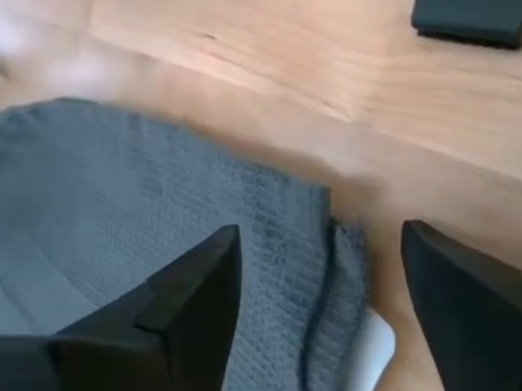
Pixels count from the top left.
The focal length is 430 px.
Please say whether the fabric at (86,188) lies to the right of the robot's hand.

No

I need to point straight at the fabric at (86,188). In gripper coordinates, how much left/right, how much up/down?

Left 11.2 centimeters, down 2.4 centimeters

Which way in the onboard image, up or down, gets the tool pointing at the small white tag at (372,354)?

Down

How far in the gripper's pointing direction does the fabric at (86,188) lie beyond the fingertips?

9.9 centimeters

